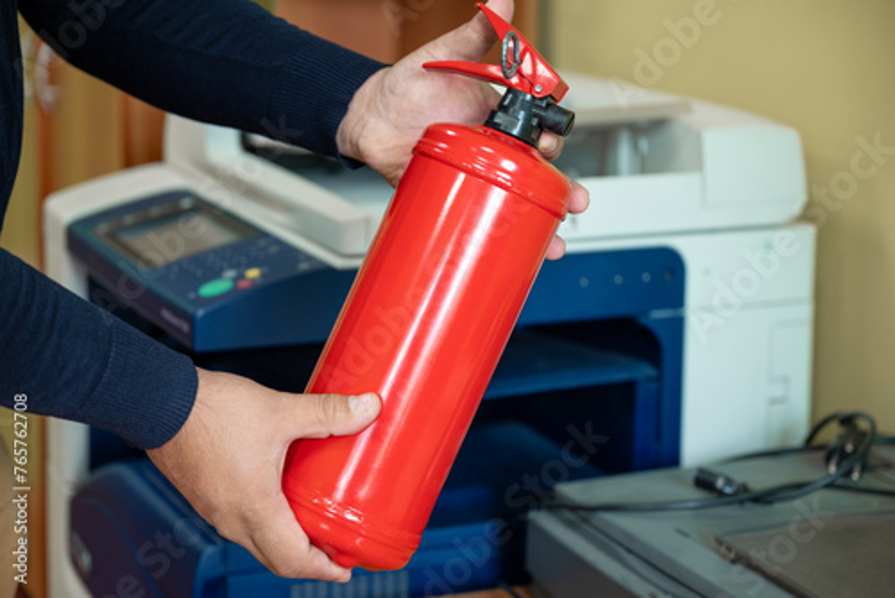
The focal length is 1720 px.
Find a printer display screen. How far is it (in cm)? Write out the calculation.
Position in the image: (172, 233)
Edges: (99, 235), (251, 228)
Size in pixels = sqrt((251 - 99)**2 + (235 - 228)**2) = 152 px
Physical size ~ 15.5 cm
Depth = focal length * physical size / size in pixels = 1720 * 15.5 / 152 = 175.4 cm
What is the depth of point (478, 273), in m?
1.244
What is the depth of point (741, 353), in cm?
171.9
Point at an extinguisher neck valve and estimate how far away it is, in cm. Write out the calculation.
Position in the image: (528, 117)
Edges: (491, 113), (573, 120)
Size in pixels = sqrt((573 - 491)**2 + (120 - 113)**2) = 82 px
Physical size ~ 6.2 cm
Depth = focal length * physical size / size in pixels = 1720 * 6.2 / 82 = 130.0 cm
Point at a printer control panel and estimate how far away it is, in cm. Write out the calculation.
Position in the image: (194, 269)
Edges: (68, 230), (340, 283)
Size in pixels = sqrt((340 - 68)**2 + (283 - 230)**2) = 277 px
Physical size ~ 26.5 cm
Depth = focal length * physical size / size in pixels = 1720 * 26.5 / 277 = 164.5 cm
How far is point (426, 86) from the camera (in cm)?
145.2
